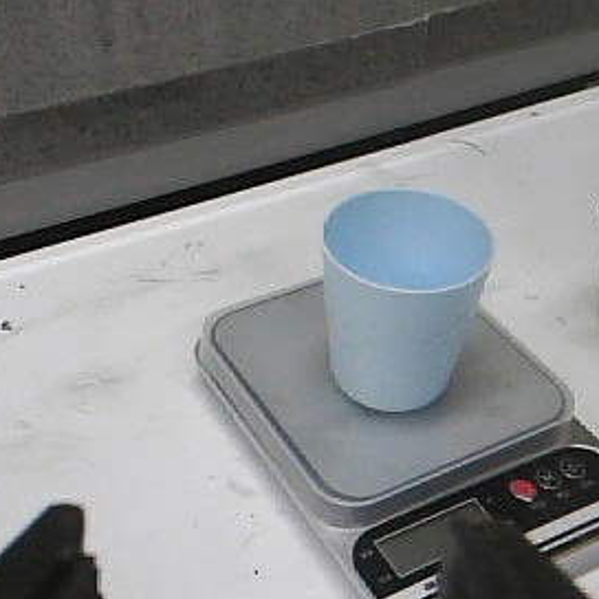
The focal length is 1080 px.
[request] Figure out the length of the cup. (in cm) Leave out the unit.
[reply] 10.0
